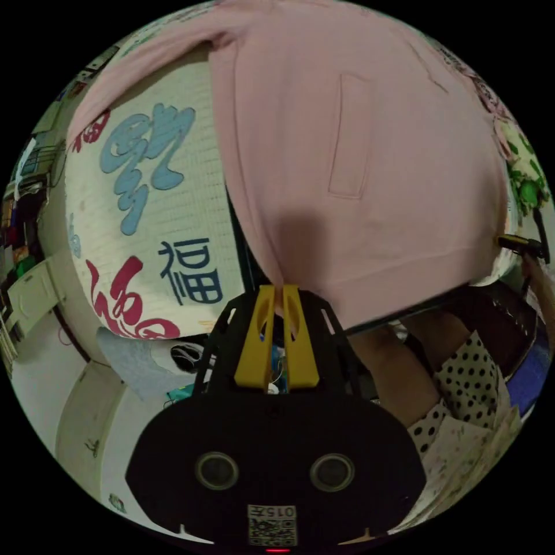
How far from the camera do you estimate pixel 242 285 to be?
0.872ft
